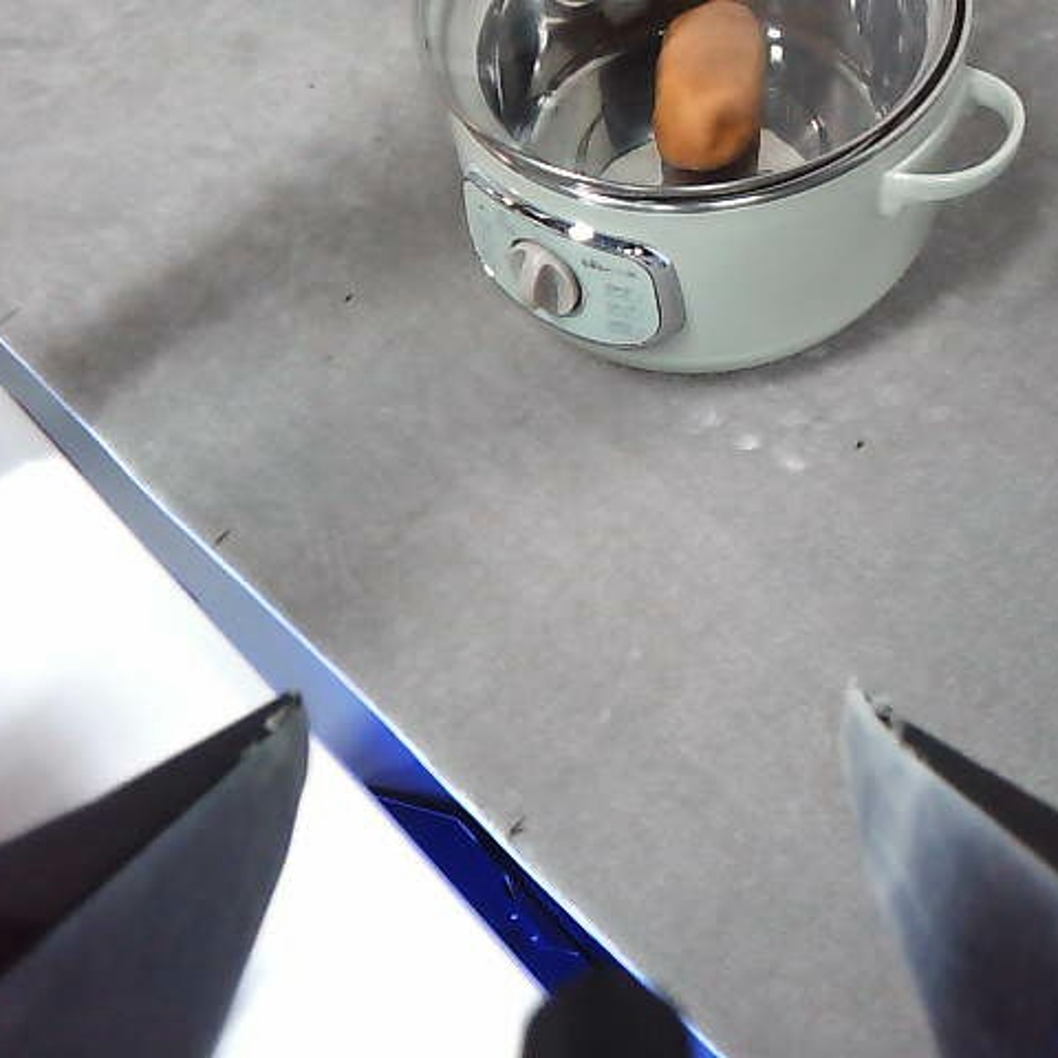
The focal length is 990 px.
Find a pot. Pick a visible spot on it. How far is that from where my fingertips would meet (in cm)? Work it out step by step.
Where the fingertips would meet: pixel (592, 717), depth ≈ 13.4 cm
Pot: pixel (752, 289), depth ≈ 44.1 cm
Forward = object depth − fingertip depth = 44.1 − 13.4 = 30.7 cm
Right of the fingertips ≈ 7.1 cm
Down from the fingertips ≈ -13.1 cm
Straight-line distance = √(forward² + right² + down²) = √(30.7² + 7.1² + (-13.1)²) = 34.1 cm
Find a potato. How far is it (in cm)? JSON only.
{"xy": [713, 84], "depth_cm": 47.1}
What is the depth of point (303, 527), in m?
0.51
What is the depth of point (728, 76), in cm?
47.2
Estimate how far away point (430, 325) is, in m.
0.56
